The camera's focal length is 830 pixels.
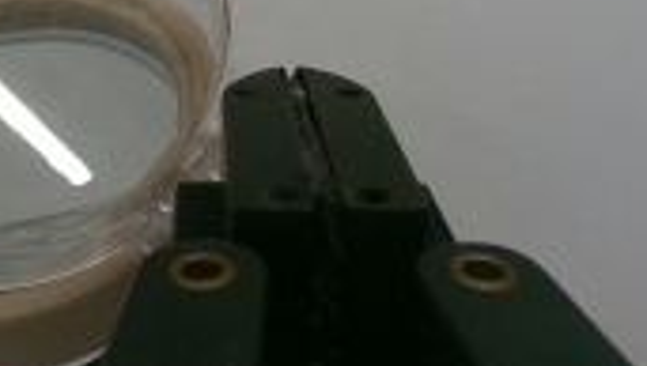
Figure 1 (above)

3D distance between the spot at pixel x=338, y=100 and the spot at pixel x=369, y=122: 1.0 cm.
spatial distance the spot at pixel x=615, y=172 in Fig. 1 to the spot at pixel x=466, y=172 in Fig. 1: 4.3 cm.
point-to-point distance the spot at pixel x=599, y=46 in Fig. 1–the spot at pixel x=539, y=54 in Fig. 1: 2.1 cm.
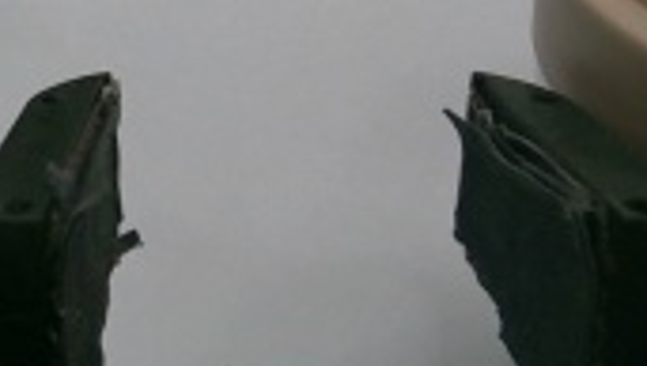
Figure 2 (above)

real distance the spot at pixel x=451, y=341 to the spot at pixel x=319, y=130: 7.3 cm.
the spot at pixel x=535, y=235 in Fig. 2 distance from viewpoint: 8.4 cm.
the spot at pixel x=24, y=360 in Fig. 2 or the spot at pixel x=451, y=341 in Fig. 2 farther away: The spot at pixel x=451, y=341 in Fig. 2.
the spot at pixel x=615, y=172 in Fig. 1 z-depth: 25.7 cm.
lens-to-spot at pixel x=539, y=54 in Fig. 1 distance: 28.6 cm.
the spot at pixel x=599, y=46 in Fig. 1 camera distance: 28.9 cm.
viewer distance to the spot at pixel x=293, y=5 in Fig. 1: 29.5 cm.
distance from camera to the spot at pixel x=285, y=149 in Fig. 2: 21.9 cm.
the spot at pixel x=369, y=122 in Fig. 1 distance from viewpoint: 9.7 cm.
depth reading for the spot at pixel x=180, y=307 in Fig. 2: 18.3 cm.
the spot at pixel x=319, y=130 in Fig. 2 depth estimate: 22.3 cm.
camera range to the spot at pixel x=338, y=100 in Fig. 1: 10.5 cm.
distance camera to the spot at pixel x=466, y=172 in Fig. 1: 25.4 cm.
